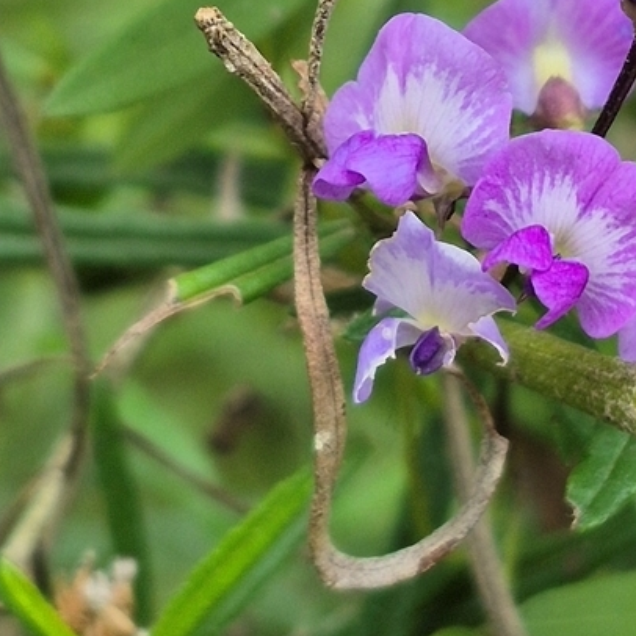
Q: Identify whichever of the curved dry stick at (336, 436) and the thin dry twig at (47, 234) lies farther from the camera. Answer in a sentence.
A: Of the curved dry stick at (336, 436) and the thin dry twig at (47, 234), the more distant from the viewpoint is the thin dry twig.
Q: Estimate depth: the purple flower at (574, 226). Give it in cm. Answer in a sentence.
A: The depth of the purple flower at (574, 226) is 9.2 cm.
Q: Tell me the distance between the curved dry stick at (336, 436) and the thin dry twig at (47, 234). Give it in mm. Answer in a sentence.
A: The thin dry twig at (47, 234) lies at a distance from the curved dry stick at (336, 436) of about 32 mm.
